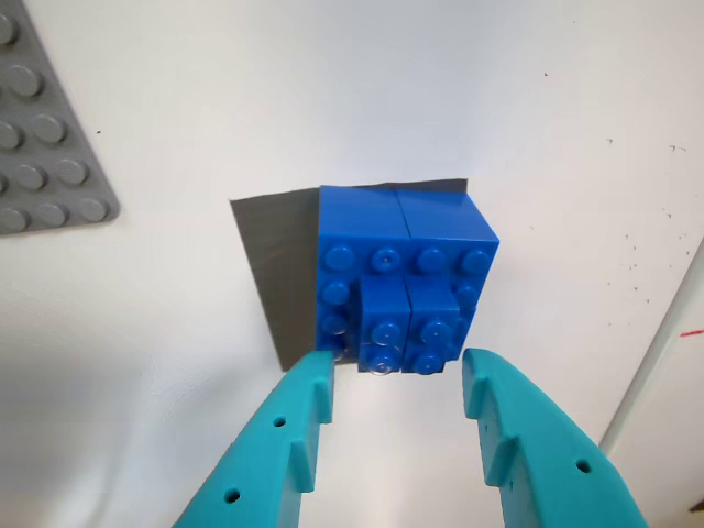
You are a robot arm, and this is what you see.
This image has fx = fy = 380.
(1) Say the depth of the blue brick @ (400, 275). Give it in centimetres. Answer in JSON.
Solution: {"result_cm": 6.7}
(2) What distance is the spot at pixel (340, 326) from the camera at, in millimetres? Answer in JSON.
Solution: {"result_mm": 70}
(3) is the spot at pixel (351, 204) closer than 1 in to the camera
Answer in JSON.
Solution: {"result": false}
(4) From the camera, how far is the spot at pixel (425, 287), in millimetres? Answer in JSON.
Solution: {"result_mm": 64}
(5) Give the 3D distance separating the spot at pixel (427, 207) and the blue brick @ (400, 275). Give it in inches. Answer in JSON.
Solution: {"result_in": 0.6}
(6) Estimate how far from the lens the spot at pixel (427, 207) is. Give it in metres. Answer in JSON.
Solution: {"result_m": 0.073}
